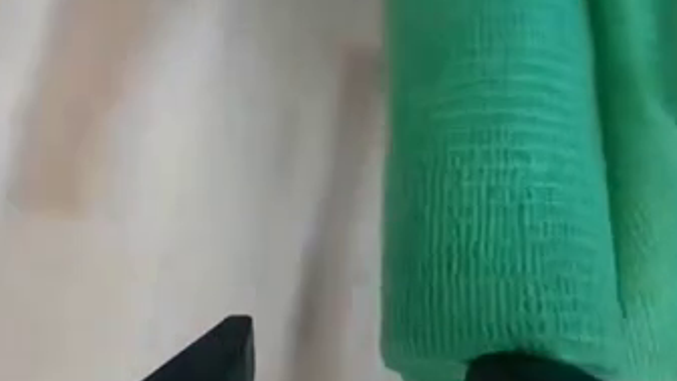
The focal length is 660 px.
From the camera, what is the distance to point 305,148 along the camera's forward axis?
0.491 ft

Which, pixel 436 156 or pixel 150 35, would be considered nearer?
pixel 436 156

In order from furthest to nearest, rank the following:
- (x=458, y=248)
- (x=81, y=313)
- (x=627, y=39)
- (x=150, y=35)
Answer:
(x=150, y=35) > (x=81, y=313) > (x=627, y=39) > (x=458, y=248)

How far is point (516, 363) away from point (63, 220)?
4.76 inches

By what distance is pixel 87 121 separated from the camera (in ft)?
0.555

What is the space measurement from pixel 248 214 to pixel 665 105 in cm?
8.7

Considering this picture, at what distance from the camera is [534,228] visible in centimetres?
9.8

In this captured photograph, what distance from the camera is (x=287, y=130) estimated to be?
0.500 feet

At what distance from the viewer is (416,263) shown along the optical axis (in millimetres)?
102

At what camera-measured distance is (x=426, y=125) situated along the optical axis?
0.108m

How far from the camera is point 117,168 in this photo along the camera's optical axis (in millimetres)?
162

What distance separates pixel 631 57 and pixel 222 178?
0.089 metres

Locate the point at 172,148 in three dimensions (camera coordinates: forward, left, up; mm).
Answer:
(159, 41, 10)

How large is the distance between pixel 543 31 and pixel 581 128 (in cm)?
1.7

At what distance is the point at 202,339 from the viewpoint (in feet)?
0.305

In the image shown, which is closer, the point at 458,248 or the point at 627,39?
the point at 458,248

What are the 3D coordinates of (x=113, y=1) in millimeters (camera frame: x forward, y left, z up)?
(180, 63, 52)

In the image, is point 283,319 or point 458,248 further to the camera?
point 283,319

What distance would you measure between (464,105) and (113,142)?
0.098 metres

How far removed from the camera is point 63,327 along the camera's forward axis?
0.152m

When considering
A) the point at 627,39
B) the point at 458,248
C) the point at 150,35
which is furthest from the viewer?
the point at 150,35

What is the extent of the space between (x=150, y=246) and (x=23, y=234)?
0.039 m

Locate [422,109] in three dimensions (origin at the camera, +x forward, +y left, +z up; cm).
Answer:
(11.0, -1.4, 1.3)
